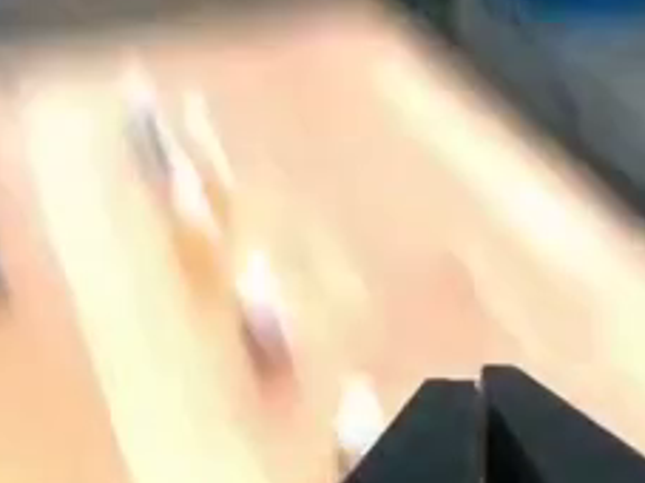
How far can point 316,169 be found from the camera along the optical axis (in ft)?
1.819

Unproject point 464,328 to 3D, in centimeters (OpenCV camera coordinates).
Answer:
(6.9, 4.1, 43.8)

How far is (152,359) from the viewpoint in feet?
1.386

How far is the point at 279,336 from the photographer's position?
0.417 metres

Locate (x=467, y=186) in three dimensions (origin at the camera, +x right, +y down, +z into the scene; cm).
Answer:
(8.6, -3.3, 53.8)

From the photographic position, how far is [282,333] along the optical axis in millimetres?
415

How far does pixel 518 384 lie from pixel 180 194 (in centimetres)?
45.2

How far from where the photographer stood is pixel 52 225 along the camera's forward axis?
51.4 cm

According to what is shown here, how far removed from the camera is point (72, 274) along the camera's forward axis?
1.568 ft

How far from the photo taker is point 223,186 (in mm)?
540

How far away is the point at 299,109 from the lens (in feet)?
2.008

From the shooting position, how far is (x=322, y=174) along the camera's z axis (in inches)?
21.60

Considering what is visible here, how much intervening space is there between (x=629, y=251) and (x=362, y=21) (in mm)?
327

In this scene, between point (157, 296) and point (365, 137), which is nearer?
point (157, 296)

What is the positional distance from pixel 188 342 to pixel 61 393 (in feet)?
0.198

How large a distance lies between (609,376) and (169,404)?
0.642 feet

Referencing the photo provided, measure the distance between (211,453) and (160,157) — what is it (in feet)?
0.778

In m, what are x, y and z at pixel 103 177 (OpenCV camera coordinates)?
(-0.128, -0.038, 0.553)

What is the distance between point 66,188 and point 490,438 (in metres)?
0.486
